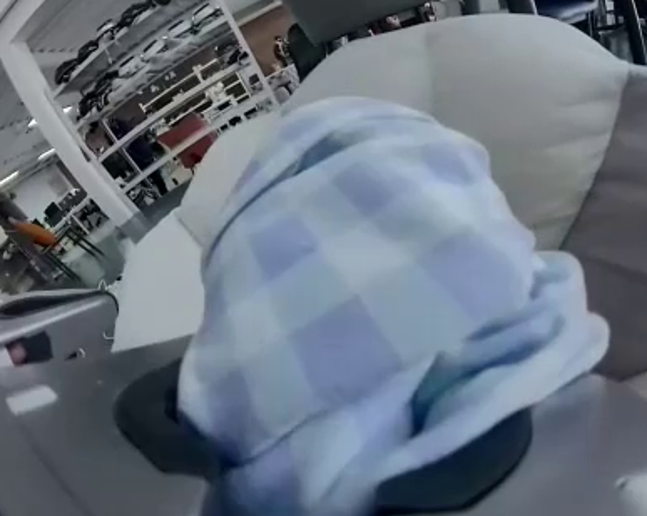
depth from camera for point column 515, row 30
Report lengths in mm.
~171 millimetres.

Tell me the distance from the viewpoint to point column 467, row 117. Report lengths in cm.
~22.4 centimetres.

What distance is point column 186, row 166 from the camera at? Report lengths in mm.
~2803 millimetres.

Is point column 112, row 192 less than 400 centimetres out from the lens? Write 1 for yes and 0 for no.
1

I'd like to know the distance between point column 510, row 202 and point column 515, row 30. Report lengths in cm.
~20.6 centimetres.

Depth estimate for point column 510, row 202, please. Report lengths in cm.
~22.5 centimetres.

